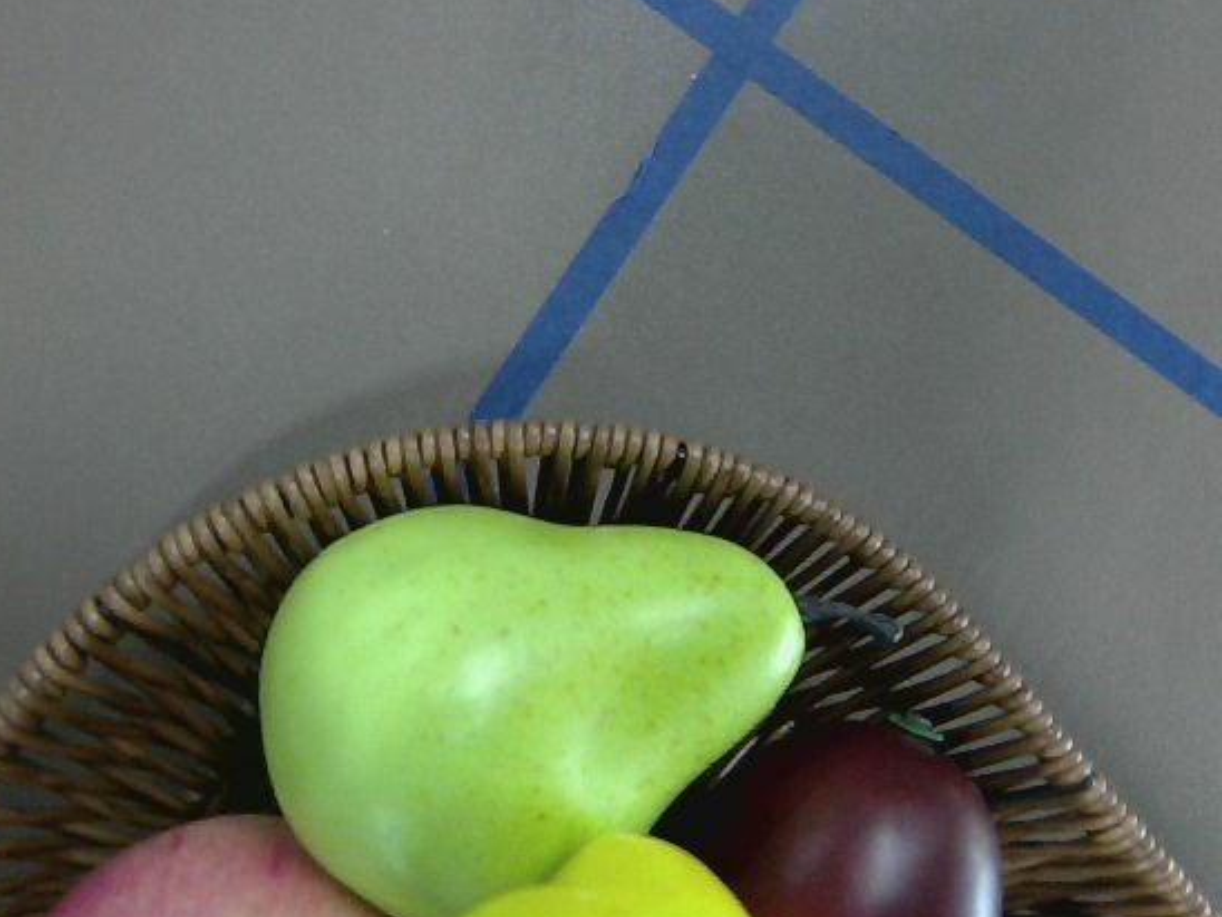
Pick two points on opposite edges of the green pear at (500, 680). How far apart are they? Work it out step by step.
Physical span ≈ 8.8 cm
Edge pixels: (275, 790), (755, 557)
Apparent span = √((755 - 275)² + (790 - 557)²) = 534 px
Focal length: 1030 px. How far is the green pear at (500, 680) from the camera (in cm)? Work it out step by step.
Depth = focal length × physical span / apparent span = 1030 × 8.8 / 534 = 17.0 cm
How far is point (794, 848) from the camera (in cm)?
18.6
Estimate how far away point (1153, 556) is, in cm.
25.1
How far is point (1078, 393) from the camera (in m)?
0.25
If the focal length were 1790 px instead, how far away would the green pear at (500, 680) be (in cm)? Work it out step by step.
Depth = focal length × physical span / apparent span = 1790 × 8.8 / 534 = 29.5 cm
